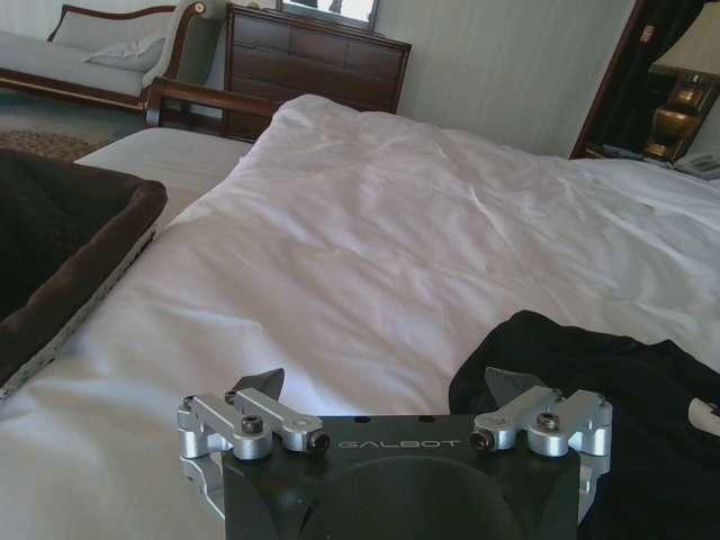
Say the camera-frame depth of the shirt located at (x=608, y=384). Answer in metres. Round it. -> 0.4
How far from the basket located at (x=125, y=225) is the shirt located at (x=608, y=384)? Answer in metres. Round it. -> 0.4
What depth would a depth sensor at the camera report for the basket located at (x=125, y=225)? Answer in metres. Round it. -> 0.4
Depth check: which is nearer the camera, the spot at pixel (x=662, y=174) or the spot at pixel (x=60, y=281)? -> spot at pixel (x=60, y=281)
